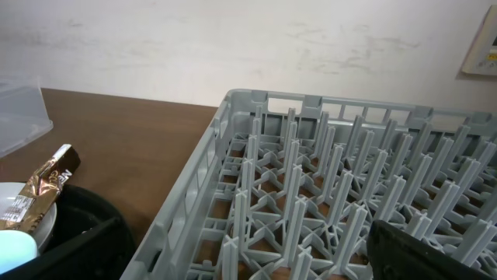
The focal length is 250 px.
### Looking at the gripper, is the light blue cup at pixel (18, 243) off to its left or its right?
Left

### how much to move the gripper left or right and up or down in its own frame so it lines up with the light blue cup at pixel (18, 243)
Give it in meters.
Left: 0.169m / down: 0.076m

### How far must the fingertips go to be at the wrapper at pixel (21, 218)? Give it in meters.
0.304m

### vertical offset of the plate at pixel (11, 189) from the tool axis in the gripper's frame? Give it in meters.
Down: 0.118m

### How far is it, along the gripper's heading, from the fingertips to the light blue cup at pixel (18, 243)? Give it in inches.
2.5in

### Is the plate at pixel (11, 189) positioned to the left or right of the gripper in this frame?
Left

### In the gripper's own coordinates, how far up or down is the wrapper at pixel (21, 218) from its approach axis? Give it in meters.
Down: 0.118m

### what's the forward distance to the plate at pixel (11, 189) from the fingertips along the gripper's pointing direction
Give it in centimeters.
18.8cm

